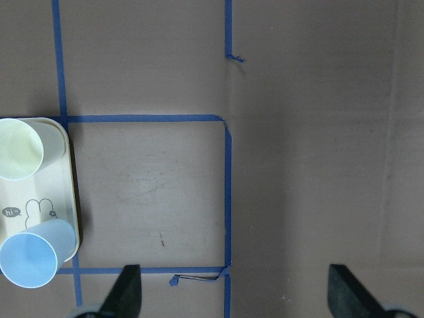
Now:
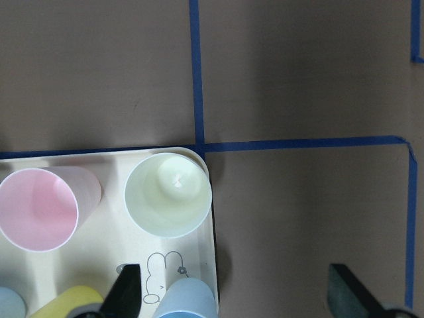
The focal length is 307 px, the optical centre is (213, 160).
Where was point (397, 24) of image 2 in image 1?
[213, 27]
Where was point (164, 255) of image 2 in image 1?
[38, 201]
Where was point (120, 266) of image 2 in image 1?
[5, 209]
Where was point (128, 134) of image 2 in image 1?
[7, 106]
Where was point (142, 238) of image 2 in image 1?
[20, 188]
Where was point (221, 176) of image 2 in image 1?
[82, 142]
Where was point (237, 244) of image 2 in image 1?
[95, 195]
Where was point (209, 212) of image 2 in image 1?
[71, 169]
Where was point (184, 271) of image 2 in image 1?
[54, 214]
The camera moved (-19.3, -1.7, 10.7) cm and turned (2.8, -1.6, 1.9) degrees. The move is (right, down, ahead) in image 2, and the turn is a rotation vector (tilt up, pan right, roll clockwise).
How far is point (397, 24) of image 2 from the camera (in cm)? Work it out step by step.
Match in image 1: (213, 27)
Lens distortion: small
Corrected for the turn = (213, 27) rotated by (-2.8, 1.6, -1.9) degrees = (217, 44)
Parallax in x = 217 − 397 = -180 px
Pixels from centre = 217 − 213 = 4 px
Depth = (focal length × move right − pixels from centre × move ahead) ÷ parallax = (307 × (-19.3) − 4 × 10.7) ÷ (-180) = (-5925.1 − 42.8) ÷ (-180) = -5967.9 ÷ (-180) = 33.2 cm
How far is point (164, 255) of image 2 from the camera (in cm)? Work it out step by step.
Match in image 1: (38, 201)
Lens distortion: small
Corrected for the turn = (38, 201) rotated by (-2.8, 1.6, -1.9) degrees = (50, 221)
Parallax in x = 50 − 164 = -114 px
Pixels from centre = 50 − 213 = -163 px
Depth = (focal length × move right − pixels from centre × move ahead) ÷ parallax = (307 × (-19.3) − (-163) × 10.7) ÷ (-114) = (-5925.1 − (-1744.1)) ÷ (-114) = -4181 ÷ (-114) = 36.7 cm
